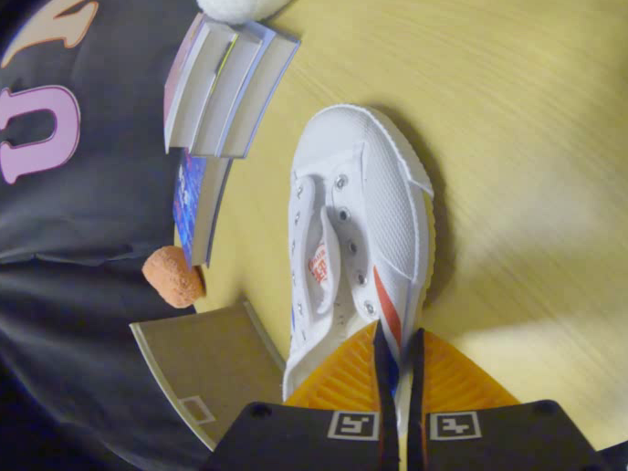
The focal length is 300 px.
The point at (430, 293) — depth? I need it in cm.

17.2 cm.

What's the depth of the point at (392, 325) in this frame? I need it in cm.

12.5 cm.

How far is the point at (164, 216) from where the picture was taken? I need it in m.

0.902 m.

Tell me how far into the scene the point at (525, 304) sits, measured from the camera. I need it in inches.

4.8 in.

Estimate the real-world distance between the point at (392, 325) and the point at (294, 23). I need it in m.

0.356 m.

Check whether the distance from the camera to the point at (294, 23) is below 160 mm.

Nope.

